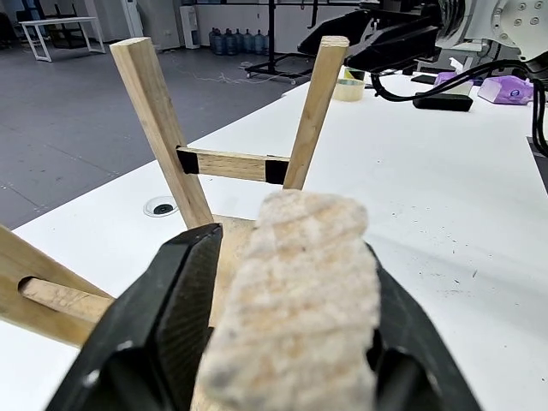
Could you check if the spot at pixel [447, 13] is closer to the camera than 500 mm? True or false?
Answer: True.
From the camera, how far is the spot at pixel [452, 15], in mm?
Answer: Estimated at 229 mm.
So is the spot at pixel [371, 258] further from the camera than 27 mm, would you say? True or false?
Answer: True.
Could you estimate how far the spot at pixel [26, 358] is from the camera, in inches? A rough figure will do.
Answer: 10 in from the camera.
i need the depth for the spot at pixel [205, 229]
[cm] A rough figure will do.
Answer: I'd estimate 8 cm.
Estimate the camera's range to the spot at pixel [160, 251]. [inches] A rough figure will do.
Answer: Roughly 3 in from the viewpoint.
